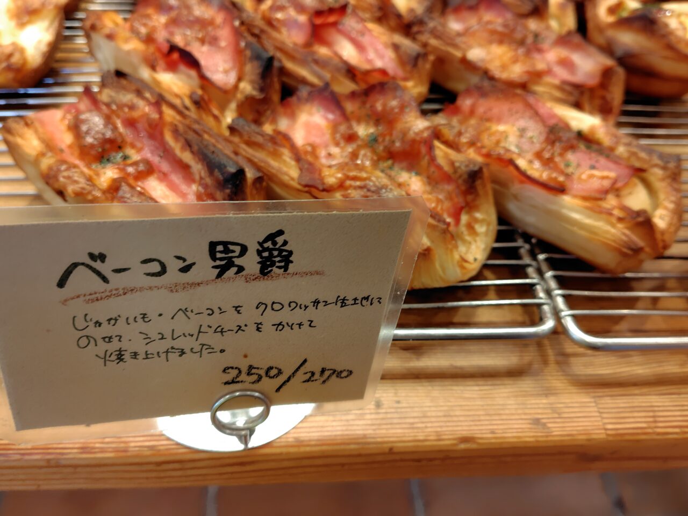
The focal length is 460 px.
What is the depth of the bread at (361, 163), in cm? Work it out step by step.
Edge pixels: (237, 119), (469, 279)
True span ≈ 14.5 cm
Span in pixels = √((469 − 237)² + (279 − 119)²) = 282 px
Depth = focal length × true span / span in pixels = 460 × 14.5 / 282 = 23.7 cm
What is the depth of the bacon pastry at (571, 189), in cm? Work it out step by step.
Edge pixels: (437, 115), (677, 234)
True span ≈ 14.5 cm
Span in pixels = √((677 − 437)² + (234 − 115)²) = 268 px
Depth = focal length × true span / span in pixels = 460 × 14.5 / 268 = 24.9 cm
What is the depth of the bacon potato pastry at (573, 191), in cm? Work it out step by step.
Edge pixels: (437, 115), (678, 233)
True span ≈ 14.5 cm
Span in pixels = √((678 − 437)² + (233 − 115)²) = 268 px
Depth = focal length × true span / span in pixels = 460 × 14.5 / 268 = 24.9 cm
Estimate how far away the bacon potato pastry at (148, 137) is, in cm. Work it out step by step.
Edge pixels: (2, 129), (263, 198)
True span ≈ 13.8 cm
Span in pixels = √((263 − 2)² + (198 − 129)²) = 270 px
Depth = focal length × true span / span in pixels = 460 × 13.8 / 270 = 23.5 cm
